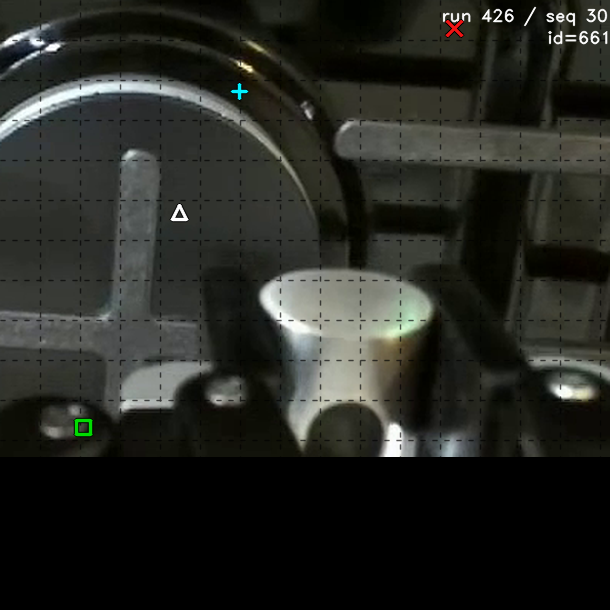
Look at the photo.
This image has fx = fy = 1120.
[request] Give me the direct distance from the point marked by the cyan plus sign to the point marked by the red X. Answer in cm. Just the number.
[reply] 6.0
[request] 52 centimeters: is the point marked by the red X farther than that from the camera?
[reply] no
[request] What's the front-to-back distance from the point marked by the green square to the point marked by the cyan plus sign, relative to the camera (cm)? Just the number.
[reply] 17.8
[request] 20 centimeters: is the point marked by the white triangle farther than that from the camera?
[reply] yes
